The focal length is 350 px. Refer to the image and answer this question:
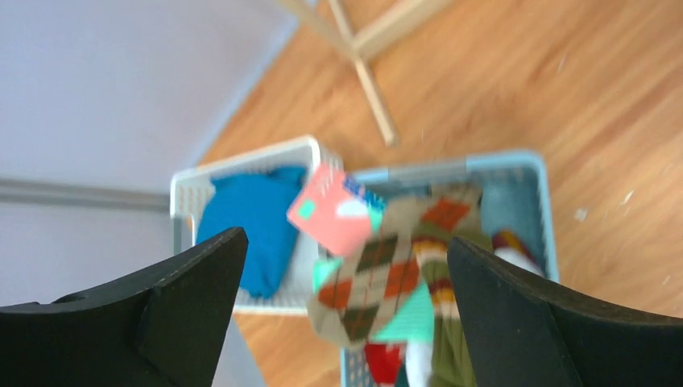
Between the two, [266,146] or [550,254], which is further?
[266,146]

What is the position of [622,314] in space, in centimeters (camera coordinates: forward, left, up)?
(6.8, -5.5, -2.3)

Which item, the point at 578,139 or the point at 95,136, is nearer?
the point at 578,139

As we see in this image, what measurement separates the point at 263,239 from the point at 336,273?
0.171 m

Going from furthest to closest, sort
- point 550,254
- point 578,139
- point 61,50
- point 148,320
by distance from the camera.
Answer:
point 61,50 > point 578,139 > point 550,254 > point 148,320

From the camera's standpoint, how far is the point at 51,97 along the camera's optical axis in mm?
463

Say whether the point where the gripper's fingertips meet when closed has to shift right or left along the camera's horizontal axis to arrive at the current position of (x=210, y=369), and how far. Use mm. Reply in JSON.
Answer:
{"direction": "left", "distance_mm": 45}

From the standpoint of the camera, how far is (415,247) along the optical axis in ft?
1.051

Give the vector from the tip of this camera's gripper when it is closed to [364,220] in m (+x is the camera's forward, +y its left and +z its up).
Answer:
(0.234, -0.019, -0.007)

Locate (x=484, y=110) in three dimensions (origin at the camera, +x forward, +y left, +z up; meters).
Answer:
(0.403, -0.159, 0.100)

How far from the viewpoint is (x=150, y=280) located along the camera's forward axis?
0.087 m

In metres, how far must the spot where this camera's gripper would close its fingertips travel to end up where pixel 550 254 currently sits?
0.215

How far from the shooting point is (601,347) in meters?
0.059

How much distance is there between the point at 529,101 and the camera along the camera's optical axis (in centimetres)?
37.9

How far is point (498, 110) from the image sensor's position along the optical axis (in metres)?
0.395

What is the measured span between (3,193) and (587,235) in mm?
747

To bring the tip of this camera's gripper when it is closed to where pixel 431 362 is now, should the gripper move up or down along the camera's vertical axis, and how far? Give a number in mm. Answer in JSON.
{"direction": "down", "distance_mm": 110}

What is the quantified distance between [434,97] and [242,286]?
0.375 meters

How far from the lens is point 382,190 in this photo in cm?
40.0

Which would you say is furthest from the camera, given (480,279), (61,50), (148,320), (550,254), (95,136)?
(95,136)

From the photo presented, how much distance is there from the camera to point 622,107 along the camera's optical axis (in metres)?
0.335

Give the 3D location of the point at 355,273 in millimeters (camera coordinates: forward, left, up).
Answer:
(356, -8, -78)

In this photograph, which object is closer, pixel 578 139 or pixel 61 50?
pixel 578 139

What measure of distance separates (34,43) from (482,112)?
0.537 m

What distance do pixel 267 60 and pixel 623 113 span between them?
0.505m

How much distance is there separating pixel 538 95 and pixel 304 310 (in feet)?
1.170

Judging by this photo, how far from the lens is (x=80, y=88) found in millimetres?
472
